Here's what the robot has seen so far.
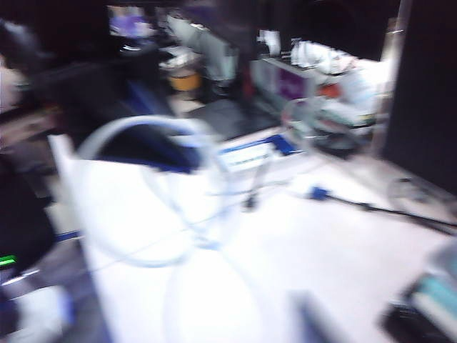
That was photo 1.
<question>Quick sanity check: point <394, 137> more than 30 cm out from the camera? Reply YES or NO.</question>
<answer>YES</answer>
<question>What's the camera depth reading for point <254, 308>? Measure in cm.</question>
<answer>49.3</answer>
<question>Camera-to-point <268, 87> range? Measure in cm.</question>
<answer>93.4</answer>
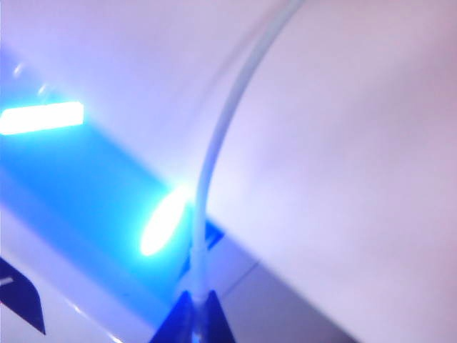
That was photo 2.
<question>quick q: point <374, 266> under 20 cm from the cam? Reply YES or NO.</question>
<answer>YES</answer>
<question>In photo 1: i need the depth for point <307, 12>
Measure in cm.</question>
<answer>80.0</answer>
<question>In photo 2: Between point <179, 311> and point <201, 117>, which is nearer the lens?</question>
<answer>point <179, 311></answer>
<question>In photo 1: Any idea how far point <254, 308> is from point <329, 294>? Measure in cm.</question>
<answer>11.8</answer>
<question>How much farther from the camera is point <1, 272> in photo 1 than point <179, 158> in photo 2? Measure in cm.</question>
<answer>32.1</answer>
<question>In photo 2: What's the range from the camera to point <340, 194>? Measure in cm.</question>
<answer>14.2</answer>
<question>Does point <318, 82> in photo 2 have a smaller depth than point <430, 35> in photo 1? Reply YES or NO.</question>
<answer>YES</answer>
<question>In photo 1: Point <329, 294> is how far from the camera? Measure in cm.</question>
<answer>50.2</answer>
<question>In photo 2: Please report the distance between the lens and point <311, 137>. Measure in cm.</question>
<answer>13.4</answer>
